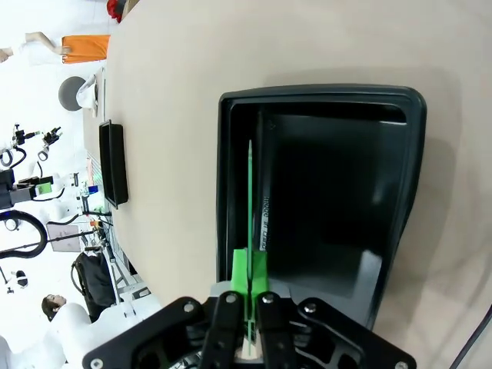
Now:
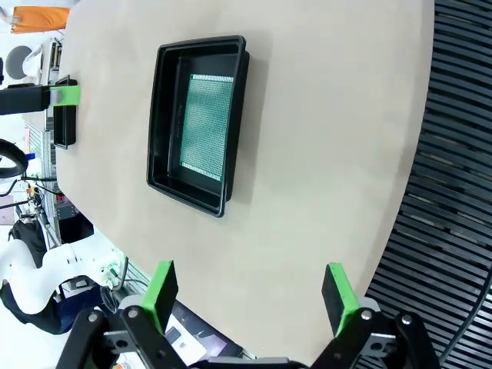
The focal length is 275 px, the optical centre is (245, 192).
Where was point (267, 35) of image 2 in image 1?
[448, 83]
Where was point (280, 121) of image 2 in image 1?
[470, 271]
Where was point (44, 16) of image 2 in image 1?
[96, 45]
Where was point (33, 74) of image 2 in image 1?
[88, 106]
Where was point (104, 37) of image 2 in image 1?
[144, 72]
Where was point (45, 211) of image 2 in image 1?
[110, 245]
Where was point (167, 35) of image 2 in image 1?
[231, 70]
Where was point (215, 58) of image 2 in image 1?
[332, 119]
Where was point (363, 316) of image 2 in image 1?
on the gripper
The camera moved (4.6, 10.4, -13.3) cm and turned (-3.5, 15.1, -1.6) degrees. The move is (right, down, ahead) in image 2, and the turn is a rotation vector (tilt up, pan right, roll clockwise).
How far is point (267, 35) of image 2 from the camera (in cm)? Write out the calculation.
Same point in image 1: (448, 83)
Lens distortion: too large to triangulate
Depth by eye ~ 24.9 cm
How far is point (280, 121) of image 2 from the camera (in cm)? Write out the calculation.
Same point in image 1: (470, 271)
Lens distortion: too large to triangulate
Depth by eye ~ 26.0 cm
